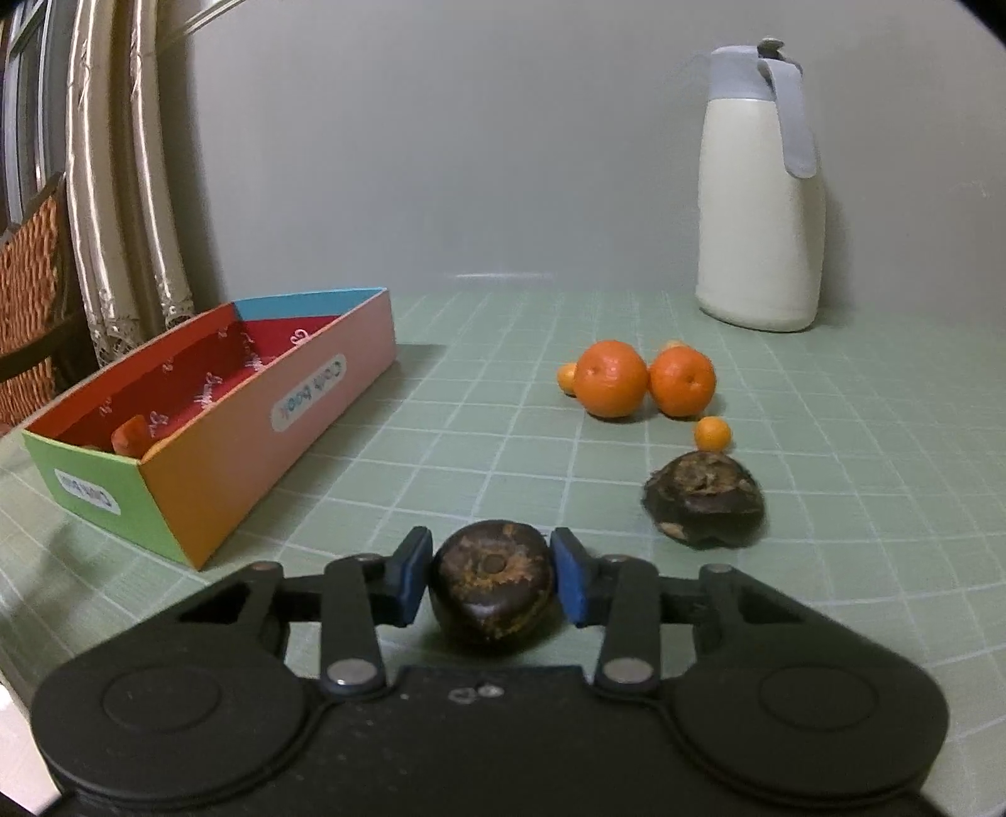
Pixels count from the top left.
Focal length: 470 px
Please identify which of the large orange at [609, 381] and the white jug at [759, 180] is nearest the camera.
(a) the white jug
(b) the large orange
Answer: (b) the large orange
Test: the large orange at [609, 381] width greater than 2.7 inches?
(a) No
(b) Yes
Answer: (a) No
